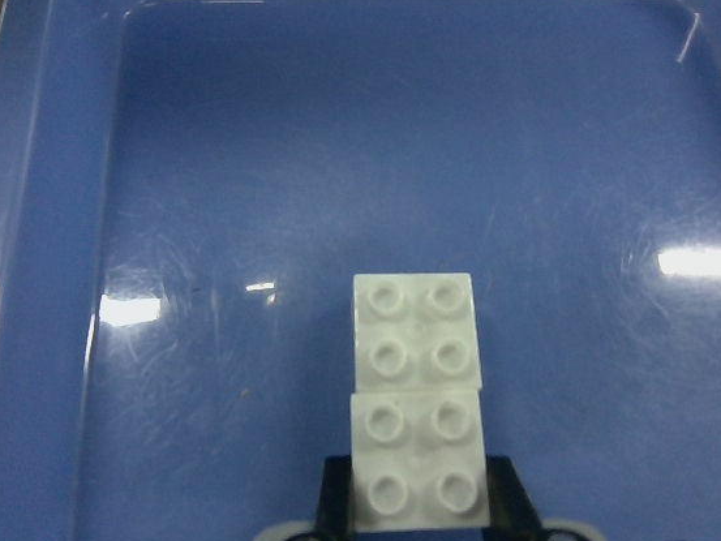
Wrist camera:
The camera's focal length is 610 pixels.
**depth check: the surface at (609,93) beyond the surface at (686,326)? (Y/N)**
Y.

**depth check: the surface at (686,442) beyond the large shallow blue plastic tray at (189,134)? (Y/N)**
N.

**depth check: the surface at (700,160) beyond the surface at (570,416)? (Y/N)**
Y.

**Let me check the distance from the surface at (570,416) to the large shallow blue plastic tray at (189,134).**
Close to 0.148 m.

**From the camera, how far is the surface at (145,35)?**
It's about 0.218 m away.

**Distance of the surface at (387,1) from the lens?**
Around 0.229 m.

